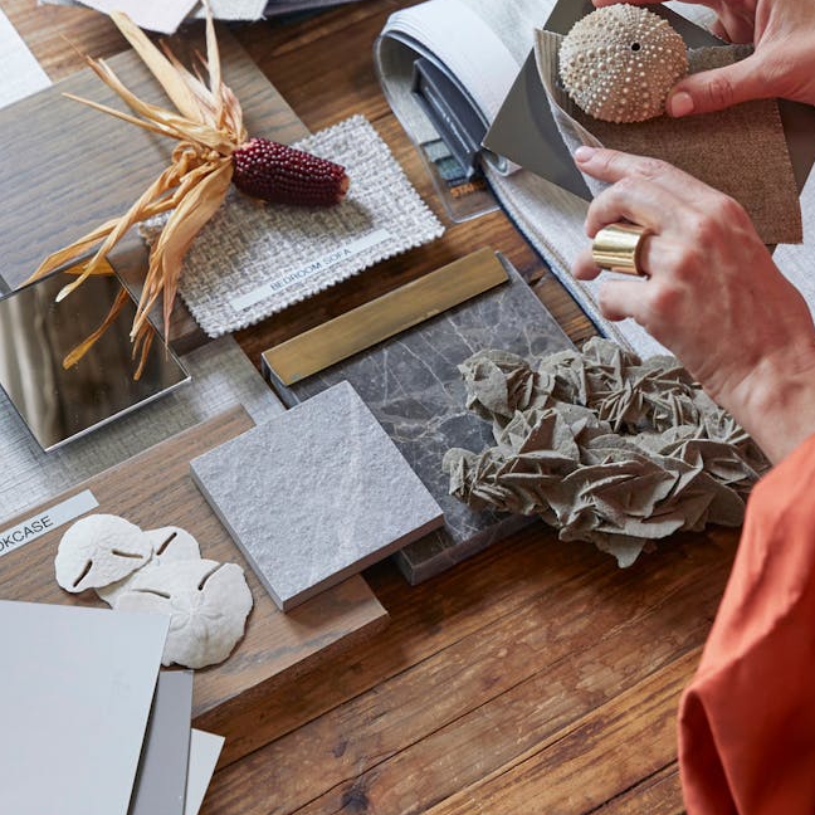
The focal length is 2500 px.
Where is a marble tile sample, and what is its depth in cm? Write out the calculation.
Pixel: (439, 410)
Endpoints: (409, 581), (501, 258)
Size in the image = √((501 − 409)² + (581 − 258)²) = 336 px
True size ≈ 16.5 cm
Depth = focal length × true size ÷ size in the image = 2500 × 16.5 ÷ 336 = 122.8 cm
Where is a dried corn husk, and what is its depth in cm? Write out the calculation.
Pixel: (174, 186)
Endpoints: (138, 370), (204, 4)
Size in the image = √((204 − 138)² + (370 − 4)²) = 372 px
True size ≈ 19.0 cm
Depth = focal length × true size ÷ size in the image = 2500 × 19.0 ÷ 372 = 127.7 cm
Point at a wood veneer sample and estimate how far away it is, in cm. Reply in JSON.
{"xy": [188, 511], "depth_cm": 118.0}
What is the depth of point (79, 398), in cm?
122.0
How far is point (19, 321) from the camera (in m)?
1.238
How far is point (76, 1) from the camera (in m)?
1.363
